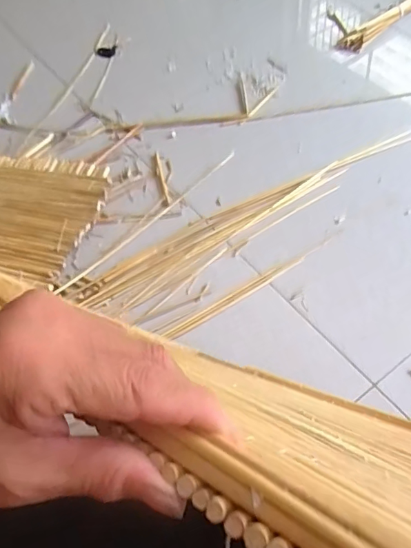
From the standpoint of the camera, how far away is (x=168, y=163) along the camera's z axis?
105.2 cm

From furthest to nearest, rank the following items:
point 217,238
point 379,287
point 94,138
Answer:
point 94,138, point 217,238, point 379,287

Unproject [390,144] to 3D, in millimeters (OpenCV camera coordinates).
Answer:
(393, -274, 1021)

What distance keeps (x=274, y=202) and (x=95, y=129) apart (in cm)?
45.1

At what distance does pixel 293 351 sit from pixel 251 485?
2.133 feet

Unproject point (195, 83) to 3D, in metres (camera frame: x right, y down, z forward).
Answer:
(-0.021, -0.460, 1.223)

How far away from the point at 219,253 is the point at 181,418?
73.5 cm

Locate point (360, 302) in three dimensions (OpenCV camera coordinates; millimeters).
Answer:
(270, 50, 825)

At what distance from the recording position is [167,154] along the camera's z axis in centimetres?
107.4

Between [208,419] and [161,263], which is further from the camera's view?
[161,263]

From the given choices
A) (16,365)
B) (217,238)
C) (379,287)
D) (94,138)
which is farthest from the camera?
(94,138)

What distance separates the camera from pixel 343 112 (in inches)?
42.31

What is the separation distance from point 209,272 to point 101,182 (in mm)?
289

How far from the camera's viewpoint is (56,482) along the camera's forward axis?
176 mm

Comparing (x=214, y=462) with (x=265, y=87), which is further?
(x=265, y=87)

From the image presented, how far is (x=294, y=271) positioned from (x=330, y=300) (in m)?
0.08

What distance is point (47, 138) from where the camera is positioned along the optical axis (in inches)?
43.45

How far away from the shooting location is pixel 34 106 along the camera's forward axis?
4.410 feet

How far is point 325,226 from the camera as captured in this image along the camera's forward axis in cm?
92.4

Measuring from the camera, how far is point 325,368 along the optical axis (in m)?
0.77

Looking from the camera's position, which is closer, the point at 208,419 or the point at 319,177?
the point at 208,419

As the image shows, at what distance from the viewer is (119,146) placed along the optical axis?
1.08 metres

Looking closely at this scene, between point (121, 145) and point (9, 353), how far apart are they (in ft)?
3.19
